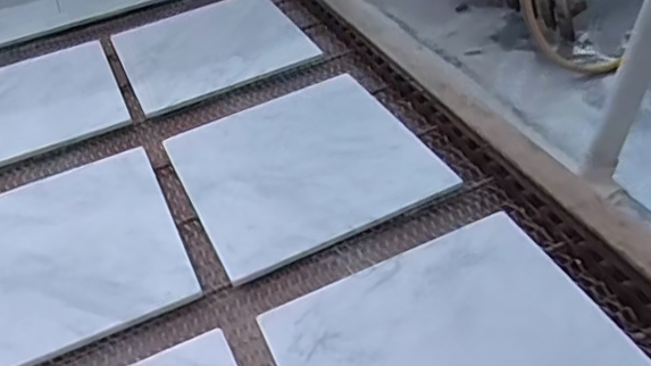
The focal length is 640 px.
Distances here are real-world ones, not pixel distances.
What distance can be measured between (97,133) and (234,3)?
0.408 metres

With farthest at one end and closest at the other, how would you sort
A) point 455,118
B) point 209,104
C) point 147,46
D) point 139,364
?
1. point 147,46
2. point 209,104
3. point 455,118
4. point 139,364

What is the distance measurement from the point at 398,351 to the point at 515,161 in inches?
12.29

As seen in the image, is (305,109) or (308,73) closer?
(305,109)

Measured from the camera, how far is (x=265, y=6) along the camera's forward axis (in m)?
1.192

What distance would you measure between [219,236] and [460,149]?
33.0cm

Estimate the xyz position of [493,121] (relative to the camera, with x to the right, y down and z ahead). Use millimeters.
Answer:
(227, -84, 874)

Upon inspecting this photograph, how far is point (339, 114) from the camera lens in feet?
2.961

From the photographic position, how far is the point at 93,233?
30.35 inches

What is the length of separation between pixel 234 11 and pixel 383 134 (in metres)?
0.478

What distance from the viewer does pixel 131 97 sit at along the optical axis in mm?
1004

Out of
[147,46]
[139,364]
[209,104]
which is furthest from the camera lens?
[147,46]

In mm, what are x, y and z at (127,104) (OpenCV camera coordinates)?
(-308, -123, 989)

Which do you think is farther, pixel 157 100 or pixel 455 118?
pixel 157 100

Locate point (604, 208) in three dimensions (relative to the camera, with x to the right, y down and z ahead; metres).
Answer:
(0.312, 0.028, 0.728)

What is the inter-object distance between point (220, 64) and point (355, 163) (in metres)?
0.348

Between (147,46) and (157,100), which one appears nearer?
(157,100)

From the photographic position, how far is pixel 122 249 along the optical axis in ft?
2.447

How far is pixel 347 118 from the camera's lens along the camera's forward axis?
2.925 feet

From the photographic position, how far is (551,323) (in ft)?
2.028

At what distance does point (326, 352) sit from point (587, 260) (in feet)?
0.958

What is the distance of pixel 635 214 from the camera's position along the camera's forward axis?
1.481 meters

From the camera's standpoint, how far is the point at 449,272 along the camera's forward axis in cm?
67.4
